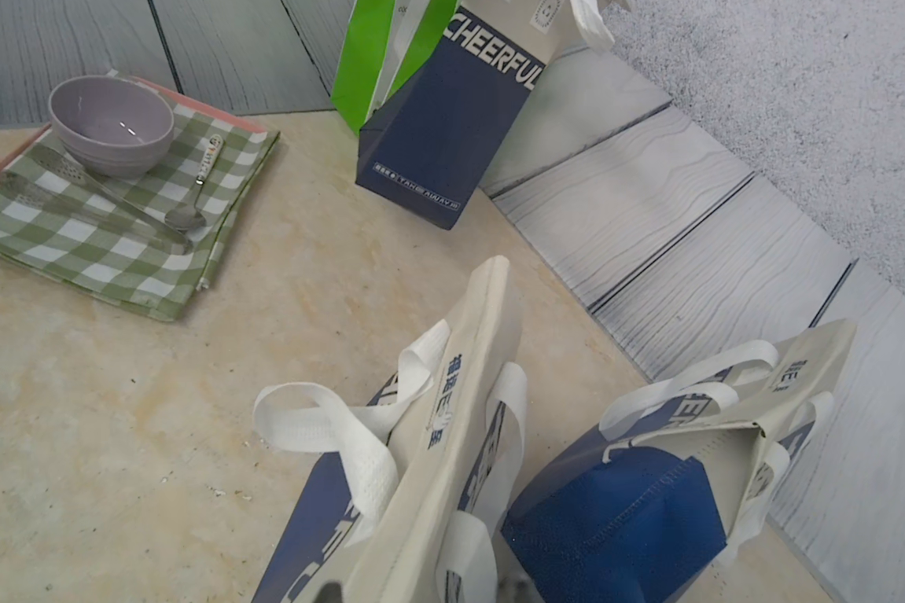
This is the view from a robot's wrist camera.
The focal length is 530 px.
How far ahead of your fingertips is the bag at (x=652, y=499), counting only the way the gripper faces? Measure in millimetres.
199 mm.
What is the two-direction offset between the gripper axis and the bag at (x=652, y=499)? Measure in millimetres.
151 mm right / 190 mm down.
